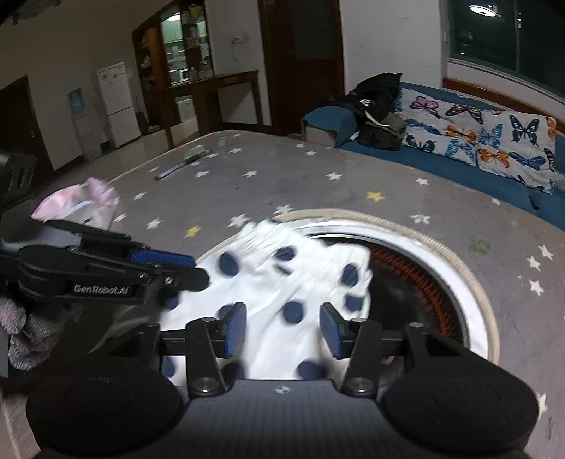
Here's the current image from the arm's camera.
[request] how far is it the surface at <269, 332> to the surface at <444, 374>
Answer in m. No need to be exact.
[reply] 0.14
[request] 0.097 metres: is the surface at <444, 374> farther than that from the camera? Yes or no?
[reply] No.
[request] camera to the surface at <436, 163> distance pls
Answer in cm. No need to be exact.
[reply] 120
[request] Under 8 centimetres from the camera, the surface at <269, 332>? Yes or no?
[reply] No.
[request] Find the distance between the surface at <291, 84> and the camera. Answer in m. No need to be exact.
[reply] 2.27
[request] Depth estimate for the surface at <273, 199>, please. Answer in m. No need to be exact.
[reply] 0.37
